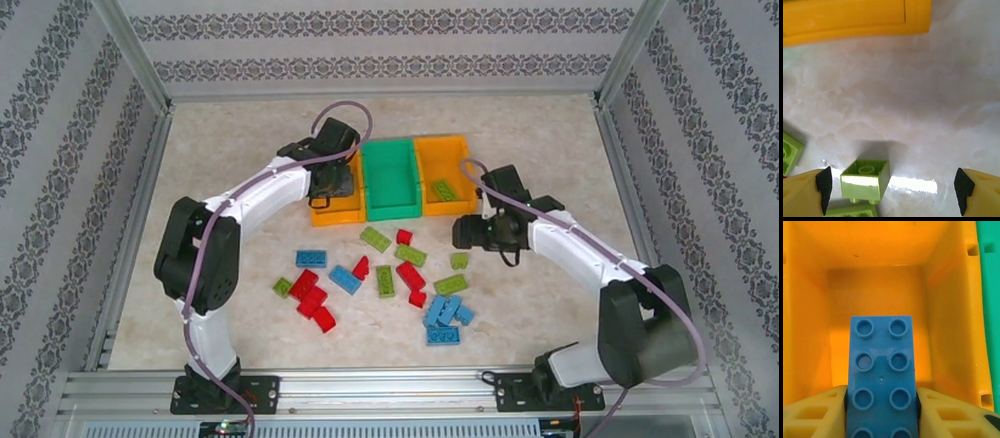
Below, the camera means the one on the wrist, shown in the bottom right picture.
Question: Which side would I find the orange bin at <798, 334> on relative to my fingers, left or right? Reply in plain English.
Answer: Easy: left.

Question: From the tips of the fingers, how far forward along the approach axis is the orange bin at <798, 334> (inches)? Roughly is fine. Reply in plain English.
Answer: That'd be 1 inch.

Question: In this image, is the blue brick at <882, 375> less than 1.3 inches from the tips of the fingers? (Y/N)
Answer: Y

